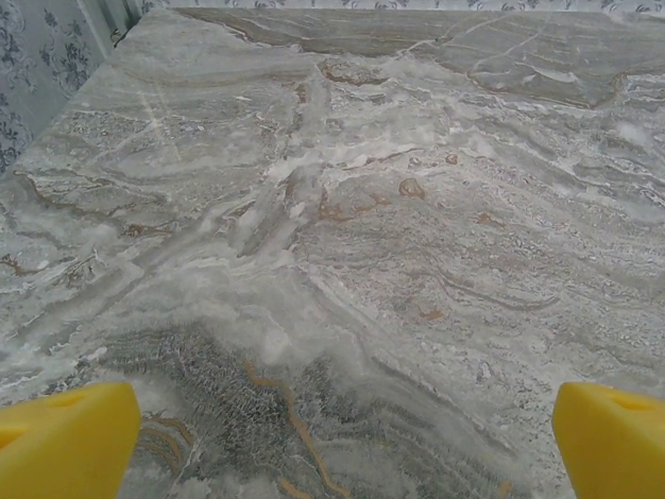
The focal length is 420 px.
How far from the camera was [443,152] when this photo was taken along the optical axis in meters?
0.239

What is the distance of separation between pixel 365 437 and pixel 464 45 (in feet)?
0.962

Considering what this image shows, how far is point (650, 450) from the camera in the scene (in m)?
0.065

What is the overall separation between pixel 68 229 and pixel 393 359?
0.176 meters

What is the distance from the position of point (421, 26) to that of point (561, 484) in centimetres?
33.1

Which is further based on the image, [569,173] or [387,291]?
[569,173]

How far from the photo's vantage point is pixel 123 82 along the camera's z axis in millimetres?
304

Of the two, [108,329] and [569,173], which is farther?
[569,173]

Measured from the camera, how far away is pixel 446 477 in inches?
5.40

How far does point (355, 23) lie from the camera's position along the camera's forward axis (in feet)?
1.129

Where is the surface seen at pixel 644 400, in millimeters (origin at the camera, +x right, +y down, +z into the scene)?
(60, 29, 78)

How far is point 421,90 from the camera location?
0.279 meters

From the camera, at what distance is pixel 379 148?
243 millimetres

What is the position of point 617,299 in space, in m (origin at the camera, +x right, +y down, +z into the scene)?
(0.122, 0.022, 0.175)

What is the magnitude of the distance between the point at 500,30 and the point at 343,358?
0.302 meters

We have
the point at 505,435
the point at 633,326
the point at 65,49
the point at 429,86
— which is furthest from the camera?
the point at 65,49

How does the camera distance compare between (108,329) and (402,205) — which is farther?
(402,205)

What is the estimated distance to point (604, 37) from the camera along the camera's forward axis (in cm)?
31.3

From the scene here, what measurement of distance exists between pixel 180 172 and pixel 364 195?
0.107 m

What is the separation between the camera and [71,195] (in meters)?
0.231

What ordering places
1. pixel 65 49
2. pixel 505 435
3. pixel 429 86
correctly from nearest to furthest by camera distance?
pixel 505 435
pixel 429 86
pixel 65 49

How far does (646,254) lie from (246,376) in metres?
0.186

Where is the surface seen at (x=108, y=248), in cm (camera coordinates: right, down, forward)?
(-11.0, 0.0, 20.5)
